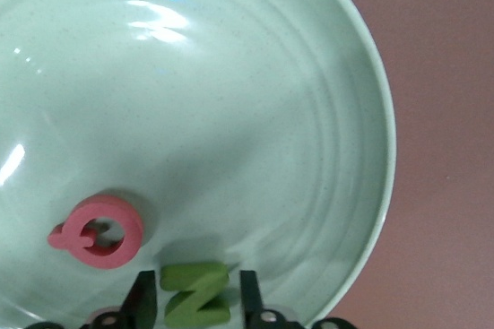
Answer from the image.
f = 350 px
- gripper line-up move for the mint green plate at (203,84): 4 mm right and 93 mm up
